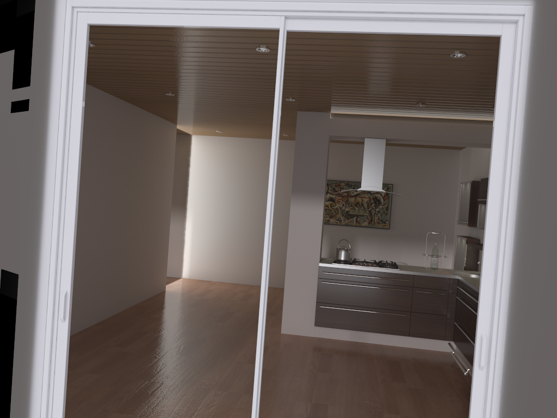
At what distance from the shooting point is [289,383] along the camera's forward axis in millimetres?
4297

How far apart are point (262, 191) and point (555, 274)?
6873 mm

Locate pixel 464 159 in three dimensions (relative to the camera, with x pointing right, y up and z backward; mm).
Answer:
(3101, 829, -8030)

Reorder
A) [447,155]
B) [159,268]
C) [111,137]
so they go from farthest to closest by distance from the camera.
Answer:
1. [447,155]
2. [159,268]
3. [111,137]

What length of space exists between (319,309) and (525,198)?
379 centimetres

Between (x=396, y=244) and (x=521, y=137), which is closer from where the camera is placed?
(x=521, y=137)

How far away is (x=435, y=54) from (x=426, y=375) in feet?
10.1

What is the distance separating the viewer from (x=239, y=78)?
4.39m

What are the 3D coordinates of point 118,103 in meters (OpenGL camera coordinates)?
(-1.94, 1.27, -5.84)

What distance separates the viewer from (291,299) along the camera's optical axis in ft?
19.2

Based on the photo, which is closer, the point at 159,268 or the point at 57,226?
the point at 57,226

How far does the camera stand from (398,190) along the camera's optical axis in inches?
336

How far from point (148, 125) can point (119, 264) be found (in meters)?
1.97

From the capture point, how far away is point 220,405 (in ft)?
12.3

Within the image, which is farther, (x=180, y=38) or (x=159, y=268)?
(x=159, y=268)

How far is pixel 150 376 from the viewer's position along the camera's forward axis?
13.9 feet

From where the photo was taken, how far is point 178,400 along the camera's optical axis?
3775mm

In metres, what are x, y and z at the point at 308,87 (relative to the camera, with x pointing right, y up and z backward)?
(0.28, 1.15, -4.55)

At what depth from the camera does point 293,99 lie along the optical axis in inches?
203

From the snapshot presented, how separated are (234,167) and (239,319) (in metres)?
3.41

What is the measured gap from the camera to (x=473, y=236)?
654 cm

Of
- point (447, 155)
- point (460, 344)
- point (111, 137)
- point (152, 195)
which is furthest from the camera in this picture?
point (447, 155)

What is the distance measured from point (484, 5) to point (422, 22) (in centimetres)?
28
